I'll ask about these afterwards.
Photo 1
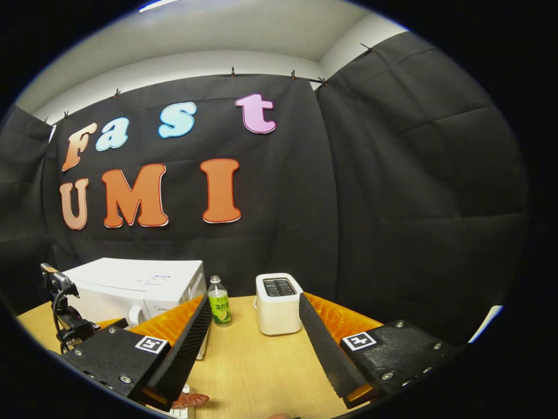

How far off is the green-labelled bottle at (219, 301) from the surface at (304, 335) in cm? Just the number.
29
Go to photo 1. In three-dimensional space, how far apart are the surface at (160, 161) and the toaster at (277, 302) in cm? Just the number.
79
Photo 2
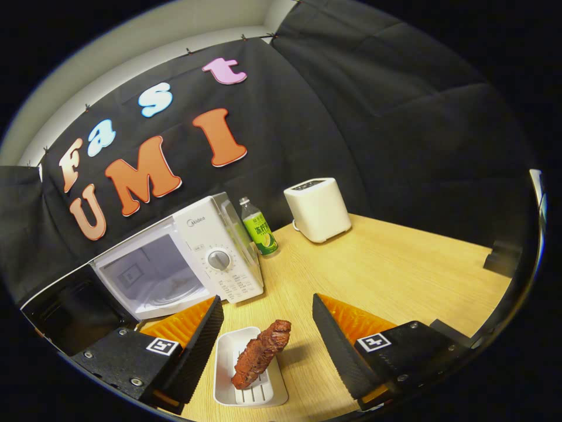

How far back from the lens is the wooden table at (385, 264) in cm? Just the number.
30
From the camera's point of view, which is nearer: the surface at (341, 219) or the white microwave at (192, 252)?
white microwave at (192, 252)
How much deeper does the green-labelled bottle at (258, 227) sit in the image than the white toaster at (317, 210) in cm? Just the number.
7
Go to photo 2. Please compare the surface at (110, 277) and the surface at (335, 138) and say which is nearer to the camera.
surface at (110, 277)
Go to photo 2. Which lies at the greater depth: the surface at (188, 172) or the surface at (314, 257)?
surface at (188, 172)
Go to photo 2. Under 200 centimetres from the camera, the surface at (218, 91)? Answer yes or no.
yes
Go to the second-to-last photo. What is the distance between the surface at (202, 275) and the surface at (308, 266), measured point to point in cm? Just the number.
52
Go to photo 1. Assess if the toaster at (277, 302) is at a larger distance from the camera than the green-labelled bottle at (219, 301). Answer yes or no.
no
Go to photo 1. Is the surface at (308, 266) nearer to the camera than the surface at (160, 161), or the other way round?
surface at (160, 161)
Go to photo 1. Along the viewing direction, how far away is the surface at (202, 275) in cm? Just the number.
51
